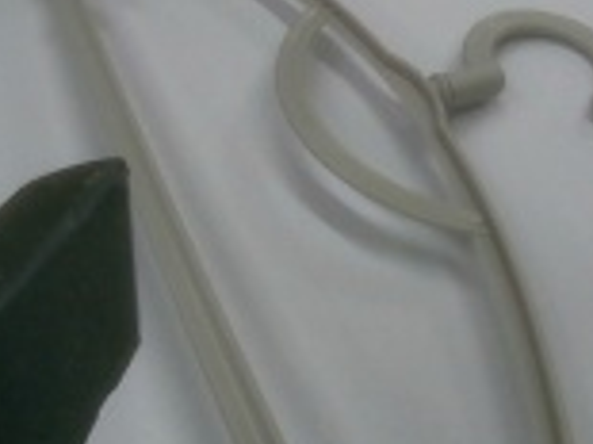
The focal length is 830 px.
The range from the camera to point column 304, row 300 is 0.251 metres.
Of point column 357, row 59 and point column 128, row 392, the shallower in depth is point column 128, row 392.
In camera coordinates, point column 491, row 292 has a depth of 0.249 metres.
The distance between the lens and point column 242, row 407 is 0.231 metres.
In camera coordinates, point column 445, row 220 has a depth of 0.249 metres.
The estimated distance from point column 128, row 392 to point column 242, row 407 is 0.032 metres.
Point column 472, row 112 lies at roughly 0.294 metres from the camera.
